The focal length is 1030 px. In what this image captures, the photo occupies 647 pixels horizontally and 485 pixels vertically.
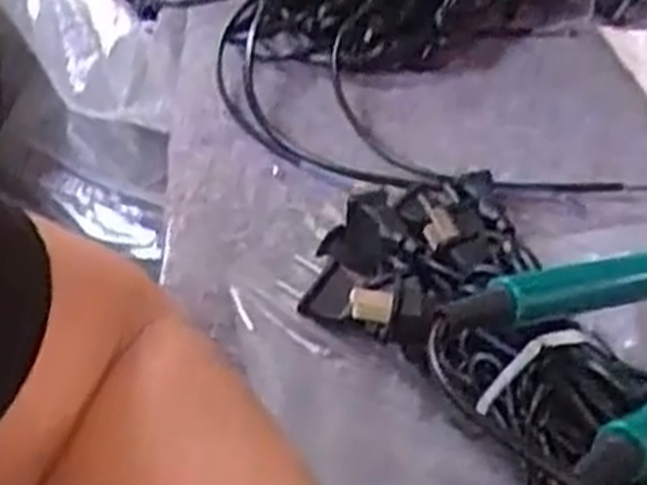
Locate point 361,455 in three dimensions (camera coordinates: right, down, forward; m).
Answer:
(0.013, 0.075, 0.366)

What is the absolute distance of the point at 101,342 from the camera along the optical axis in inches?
11.06

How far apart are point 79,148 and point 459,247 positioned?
0.405 metres

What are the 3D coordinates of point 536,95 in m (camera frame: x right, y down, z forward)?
(0.117, -0.081, 0.566)

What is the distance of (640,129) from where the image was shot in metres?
0.511

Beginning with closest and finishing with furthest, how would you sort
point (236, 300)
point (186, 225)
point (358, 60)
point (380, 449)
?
point (380, 449) < point (236, 300) < point (186, 225) < point (358, 60)

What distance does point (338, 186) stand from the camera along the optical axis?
1.615 feet

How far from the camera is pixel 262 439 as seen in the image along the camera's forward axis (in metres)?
0.285

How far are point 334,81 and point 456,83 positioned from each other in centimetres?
7.3

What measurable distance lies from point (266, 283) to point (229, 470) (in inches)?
5.97

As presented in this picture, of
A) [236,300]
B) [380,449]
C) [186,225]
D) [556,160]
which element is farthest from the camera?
[556,160]

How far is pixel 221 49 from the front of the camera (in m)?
0.575

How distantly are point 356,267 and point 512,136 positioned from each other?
169mm

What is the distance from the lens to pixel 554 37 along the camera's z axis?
61.1 cm

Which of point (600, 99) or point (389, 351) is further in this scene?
point (600, 99)

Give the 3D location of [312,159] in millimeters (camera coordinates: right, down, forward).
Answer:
(-5, -41, 509)

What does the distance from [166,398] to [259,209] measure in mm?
204

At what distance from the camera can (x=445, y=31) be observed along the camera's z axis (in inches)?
23.00

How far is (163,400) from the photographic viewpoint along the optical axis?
0.275 metres

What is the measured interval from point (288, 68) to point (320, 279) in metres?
0.192

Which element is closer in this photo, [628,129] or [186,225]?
[186,225]

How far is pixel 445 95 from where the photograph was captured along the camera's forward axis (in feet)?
1.869

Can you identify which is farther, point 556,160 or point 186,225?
point 556,160
